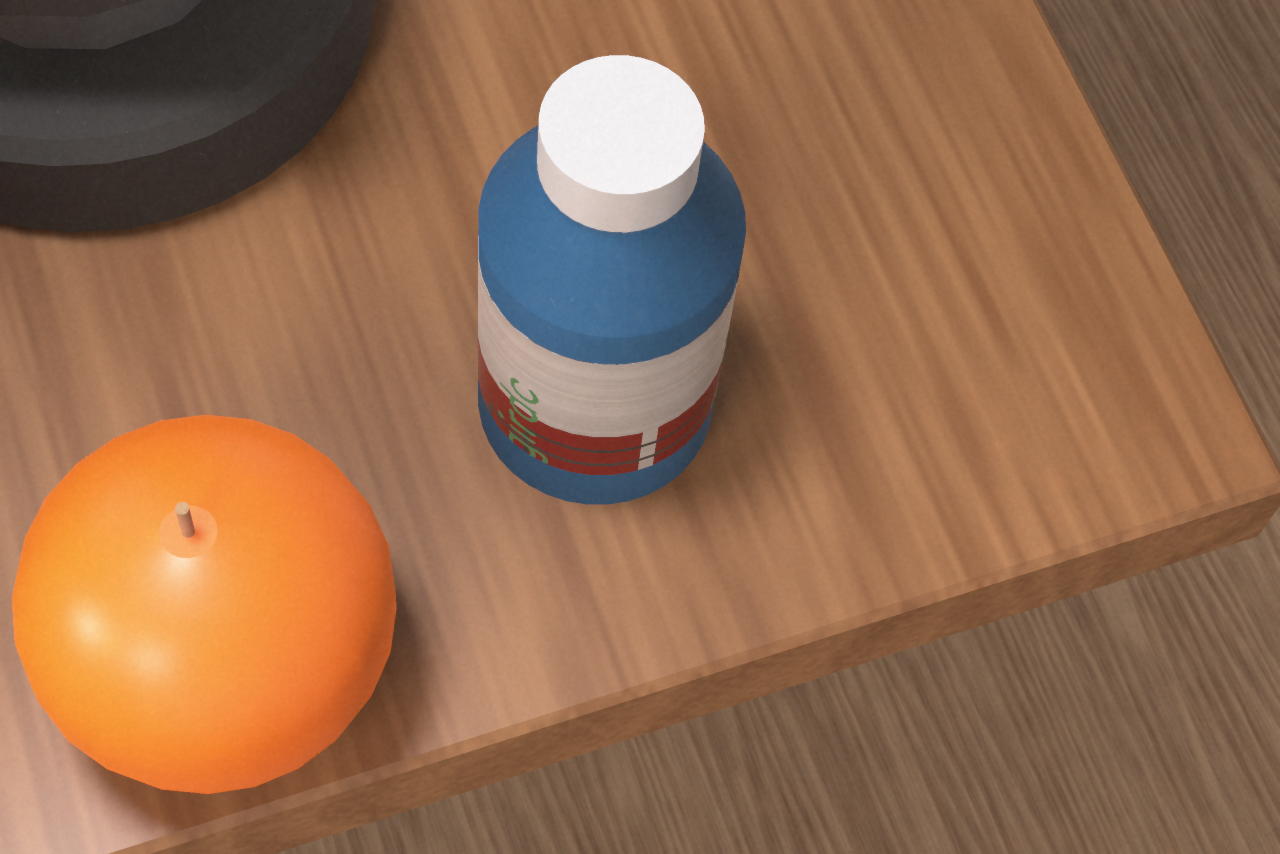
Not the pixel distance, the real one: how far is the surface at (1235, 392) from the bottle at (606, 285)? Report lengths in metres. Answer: 0.170 m
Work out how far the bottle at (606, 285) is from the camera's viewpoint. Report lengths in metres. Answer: 0.443 m
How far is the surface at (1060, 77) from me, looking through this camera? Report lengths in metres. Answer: 0.573 m
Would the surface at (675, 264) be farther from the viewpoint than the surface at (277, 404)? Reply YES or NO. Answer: NO
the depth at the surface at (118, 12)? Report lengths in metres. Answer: 0.510 m
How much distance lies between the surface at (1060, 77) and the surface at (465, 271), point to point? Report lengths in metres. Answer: 0.152 m
